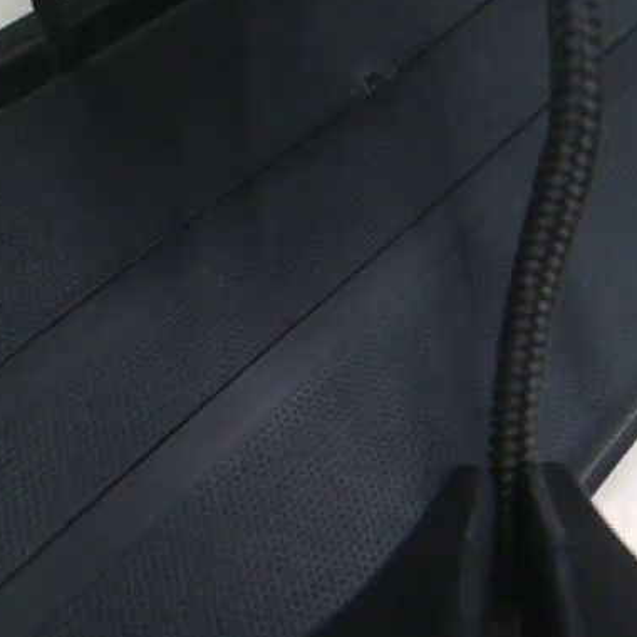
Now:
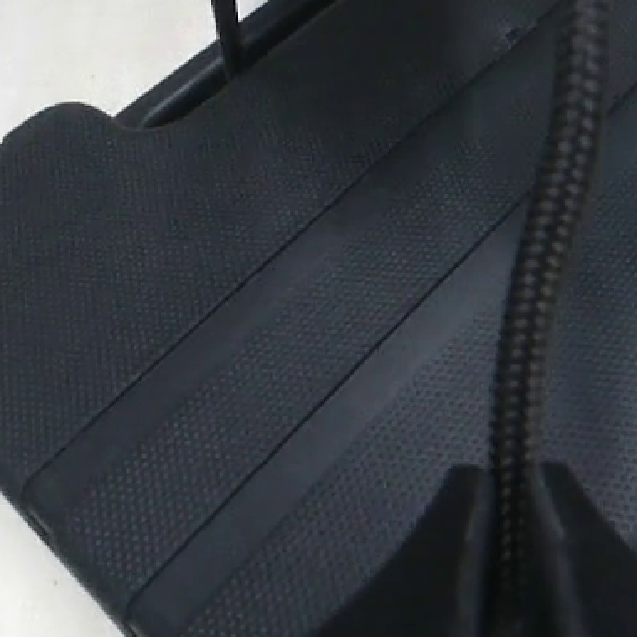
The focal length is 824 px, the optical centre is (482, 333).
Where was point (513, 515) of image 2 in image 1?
on the gripper
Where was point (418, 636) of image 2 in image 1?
on the gripper
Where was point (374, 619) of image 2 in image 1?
on the gripper
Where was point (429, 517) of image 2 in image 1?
on the gripper
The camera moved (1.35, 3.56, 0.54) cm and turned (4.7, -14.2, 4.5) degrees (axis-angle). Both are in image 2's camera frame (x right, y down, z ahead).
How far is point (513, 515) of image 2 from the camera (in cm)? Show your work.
Match in image 1: it moves with the camera, so can't triangulate
Depth ≈ 10.9 cm
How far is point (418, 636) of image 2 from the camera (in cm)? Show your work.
Match in image 1: it moves with the camera, so can't triangulate
Depth ≈ 7.2 cm
